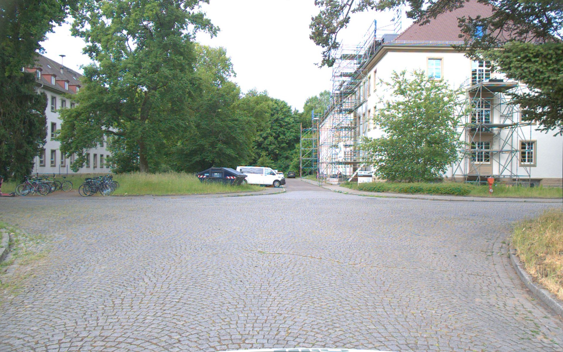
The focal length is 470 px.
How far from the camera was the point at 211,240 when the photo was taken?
10.3 m

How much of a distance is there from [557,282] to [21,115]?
35.5 m

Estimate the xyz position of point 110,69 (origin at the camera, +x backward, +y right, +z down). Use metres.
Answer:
(-47.96, -17.78, -9.98)

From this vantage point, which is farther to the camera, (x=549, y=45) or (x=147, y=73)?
(x=147, y=73)

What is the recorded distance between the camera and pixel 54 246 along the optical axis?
33.2 ft

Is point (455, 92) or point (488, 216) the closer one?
point (488, 216)

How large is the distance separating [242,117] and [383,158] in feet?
110

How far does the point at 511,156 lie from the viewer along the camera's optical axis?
138 feet

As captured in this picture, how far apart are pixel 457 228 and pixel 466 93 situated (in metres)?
23.6

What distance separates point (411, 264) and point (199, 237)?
5086mm

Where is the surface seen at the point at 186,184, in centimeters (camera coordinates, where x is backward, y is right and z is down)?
(-3265, -684, 74)

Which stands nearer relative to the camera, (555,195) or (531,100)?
(531,100)

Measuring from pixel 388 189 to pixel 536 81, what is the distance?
2660 cm

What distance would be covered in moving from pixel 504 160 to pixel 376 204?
24.9 m

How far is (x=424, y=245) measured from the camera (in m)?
10.00

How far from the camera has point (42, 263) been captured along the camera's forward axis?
820 centimetres

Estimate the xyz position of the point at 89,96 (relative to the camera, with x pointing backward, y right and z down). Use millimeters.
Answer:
(-46756, -19389, -7212)

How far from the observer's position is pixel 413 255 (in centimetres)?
878

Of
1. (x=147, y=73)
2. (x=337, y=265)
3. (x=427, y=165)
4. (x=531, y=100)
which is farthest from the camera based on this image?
(x=147, y=73)

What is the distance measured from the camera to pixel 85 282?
6.68 meters

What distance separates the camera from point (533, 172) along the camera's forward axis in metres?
42.2

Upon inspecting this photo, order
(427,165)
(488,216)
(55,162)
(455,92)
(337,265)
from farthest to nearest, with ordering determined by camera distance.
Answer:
(55,162)
(427,165)
(455,92)
(488,216)
(337,265)

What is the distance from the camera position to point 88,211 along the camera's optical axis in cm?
1858
